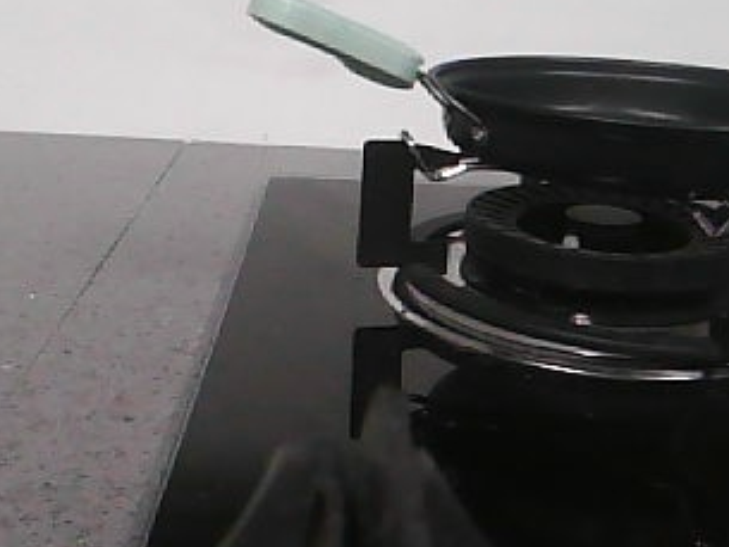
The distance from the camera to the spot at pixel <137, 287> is 48.7 centimetres.
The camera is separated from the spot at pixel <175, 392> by 39.0 centimetres.
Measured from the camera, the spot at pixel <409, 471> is 11.4 centimetres away.
